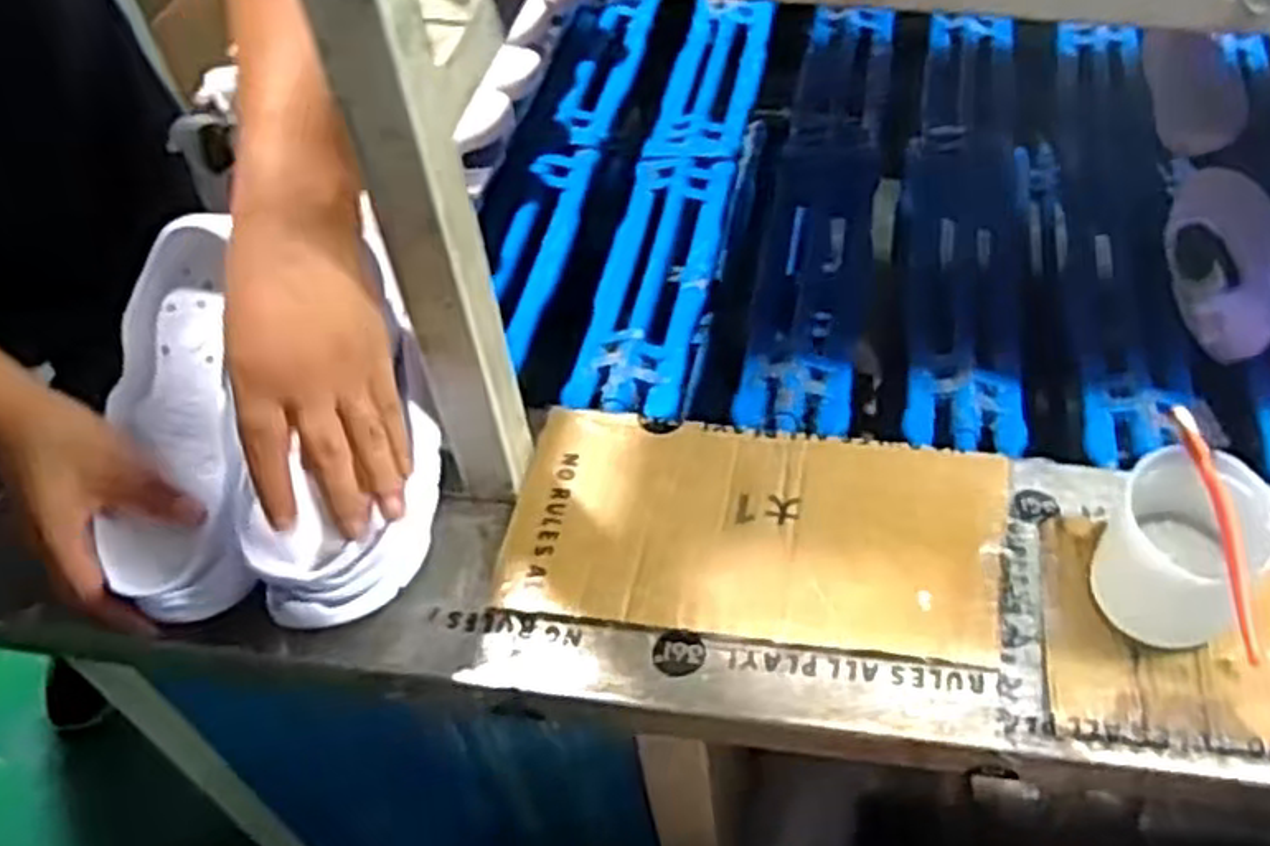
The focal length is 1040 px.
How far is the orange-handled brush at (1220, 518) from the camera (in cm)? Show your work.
Edges: (1182, 406), (1261, 661)
Physical size across the line of sight ≈ 15.5 cm
Size in pixels = √((1261 − 1182)² + (661 − 406)²) = 267 px
Depth = focal length × physical size ÷ size in pixels = 1040 × 15.5 ÷ 267 = 60.4 cm
